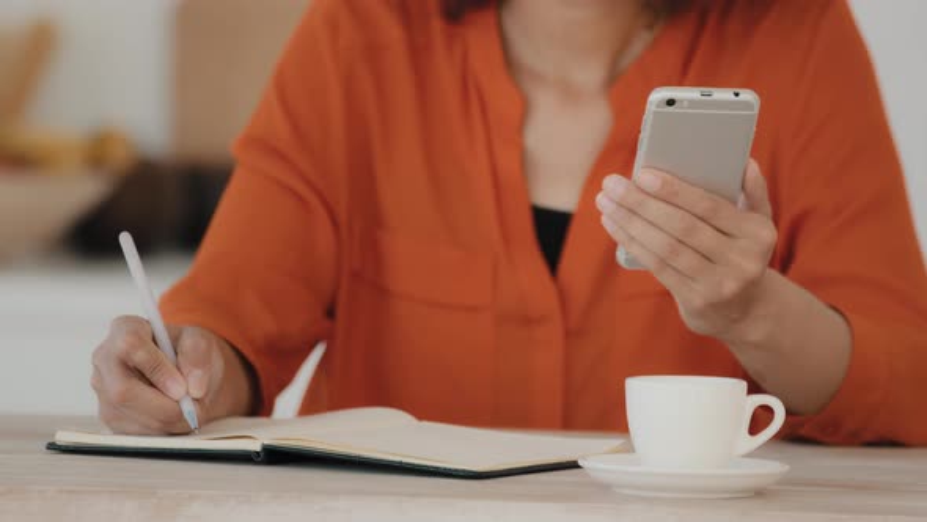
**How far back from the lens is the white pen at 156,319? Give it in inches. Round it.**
I'd say 55 in.

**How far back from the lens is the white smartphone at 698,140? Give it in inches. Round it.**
I'd say 53 in.

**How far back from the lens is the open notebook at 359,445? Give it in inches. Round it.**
I'd say 49 in.

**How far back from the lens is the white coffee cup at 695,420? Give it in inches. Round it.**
I'd say 46 in.

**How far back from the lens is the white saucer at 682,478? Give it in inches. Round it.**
I'd say 44 in.

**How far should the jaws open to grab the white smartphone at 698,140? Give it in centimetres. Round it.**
Just about 8 cm.

